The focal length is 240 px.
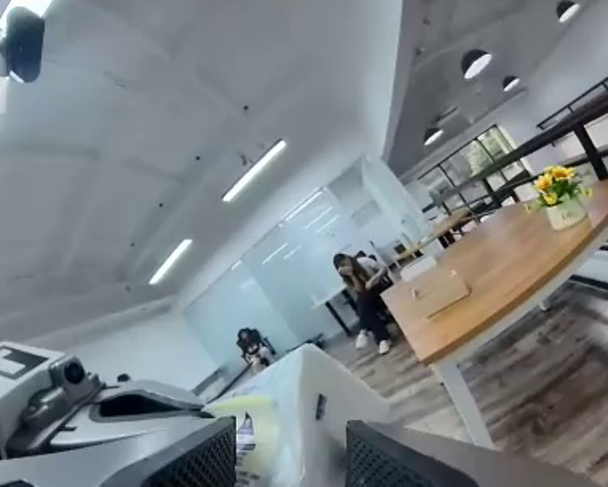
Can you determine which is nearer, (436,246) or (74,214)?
(74,214)

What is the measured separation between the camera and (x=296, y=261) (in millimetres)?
4349

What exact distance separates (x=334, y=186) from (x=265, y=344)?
10.648ft

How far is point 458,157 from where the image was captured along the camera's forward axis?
596.8 centimetres

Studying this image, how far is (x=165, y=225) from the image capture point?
163.85 inches

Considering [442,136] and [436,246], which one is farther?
[442,136]

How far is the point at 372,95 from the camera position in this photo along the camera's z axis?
2790 mm

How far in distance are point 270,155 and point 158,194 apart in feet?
6.299

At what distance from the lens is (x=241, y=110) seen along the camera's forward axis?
3.402m

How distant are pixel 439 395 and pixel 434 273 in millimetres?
820

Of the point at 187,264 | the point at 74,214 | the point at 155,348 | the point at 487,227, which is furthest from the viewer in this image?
the point at 187,264

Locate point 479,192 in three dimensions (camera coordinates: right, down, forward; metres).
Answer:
(4.296, -1.433, 5.437)

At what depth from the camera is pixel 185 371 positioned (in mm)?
4119

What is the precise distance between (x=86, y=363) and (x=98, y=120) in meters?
3.710

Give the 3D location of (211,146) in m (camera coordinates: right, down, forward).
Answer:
(-1.390, -1.548, 3.607)

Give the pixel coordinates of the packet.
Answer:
(288, 443)

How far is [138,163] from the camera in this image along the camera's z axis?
2896mm

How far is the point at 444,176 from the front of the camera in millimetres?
6165
